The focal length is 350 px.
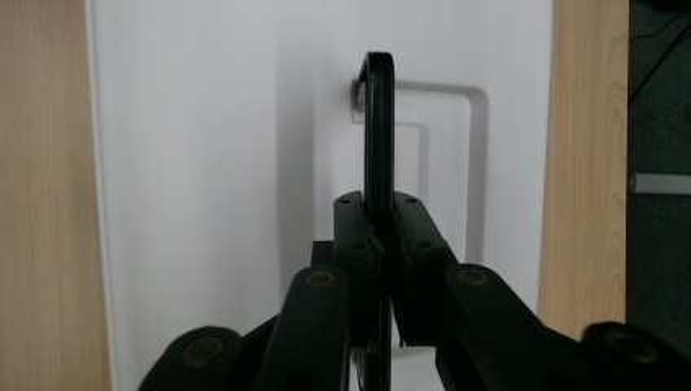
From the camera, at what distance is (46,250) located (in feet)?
0.85

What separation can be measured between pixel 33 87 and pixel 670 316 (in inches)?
67.17

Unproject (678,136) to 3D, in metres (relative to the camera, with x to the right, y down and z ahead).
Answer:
(1.108, -0.200, 1.163)

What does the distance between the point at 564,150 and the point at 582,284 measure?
14.3cm

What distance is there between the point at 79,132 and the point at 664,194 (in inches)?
61.05

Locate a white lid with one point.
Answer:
(202, 163)

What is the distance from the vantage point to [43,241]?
260mm

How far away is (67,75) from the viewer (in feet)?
0.85

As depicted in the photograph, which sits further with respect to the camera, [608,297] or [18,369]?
[608,297]

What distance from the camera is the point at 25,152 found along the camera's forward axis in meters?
0.25

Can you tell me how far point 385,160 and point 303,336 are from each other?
0.185 ft

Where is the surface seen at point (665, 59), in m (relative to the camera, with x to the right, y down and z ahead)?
(1.034, -0.441, 1.131)

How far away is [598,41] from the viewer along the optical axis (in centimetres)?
36.1

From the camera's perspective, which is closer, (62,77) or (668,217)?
(62,77)

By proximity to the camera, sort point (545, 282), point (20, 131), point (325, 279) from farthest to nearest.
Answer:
point (545, 282), point (20, 131), point (325, 279)

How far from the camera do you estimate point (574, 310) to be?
371mm

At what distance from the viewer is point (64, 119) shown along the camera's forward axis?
0.849 feet

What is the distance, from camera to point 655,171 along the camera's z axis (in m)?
1.15
